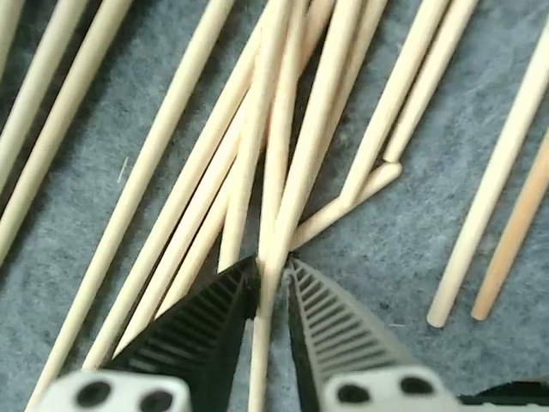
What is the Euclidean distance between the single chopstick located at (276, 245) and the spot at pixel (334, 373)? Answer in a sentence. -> A straight line from the single chopstick located at (276, 245) to the spot at pixel (334, 373) would be 4.7 centimetres long.
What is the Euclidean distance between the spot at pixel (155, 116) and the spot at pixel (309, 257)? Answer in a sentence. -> A straight line from the spot at pixel (155, 116) to the spot at pixel (309, 257) would be 6.5 centimetres long.
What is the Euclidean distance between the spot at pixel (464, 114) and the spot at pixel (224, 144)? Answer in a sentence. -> A straight line from the spot at pixel (464, 114) to the spot at pixel (224, 144) would be 6.8 centimetres long.
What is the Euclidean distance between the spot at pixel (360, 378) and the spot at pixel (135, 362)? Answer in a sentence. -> A straight line from the spot at pixel (360, 378) to the spot at pixel (135, 362) would be 4.7 centimetres long.
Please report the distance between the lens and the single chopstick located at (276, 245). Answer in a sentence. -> From the lens, the single chopstick located at (276, 245) is about 11.9 centimetres away.
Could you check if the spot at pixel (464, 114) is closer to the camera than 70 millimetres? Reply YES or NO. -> NO
